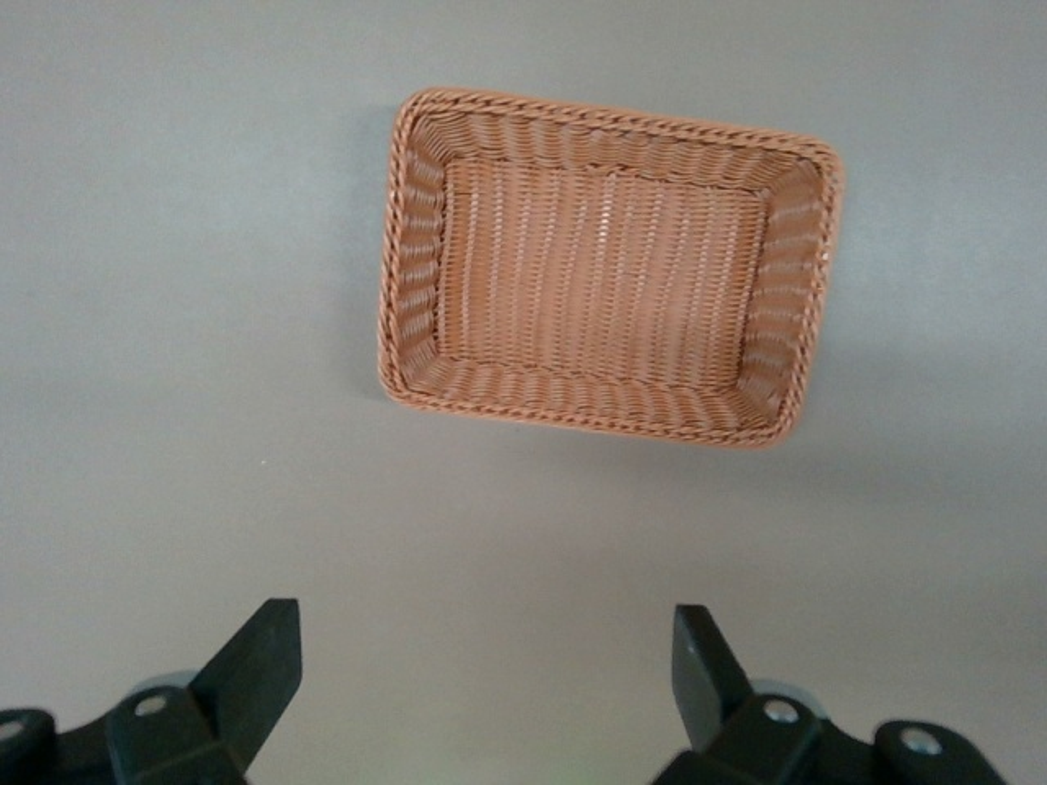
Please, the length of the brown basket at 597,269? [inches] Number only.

13.6

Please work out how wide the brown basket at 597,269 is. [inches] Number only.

9.7

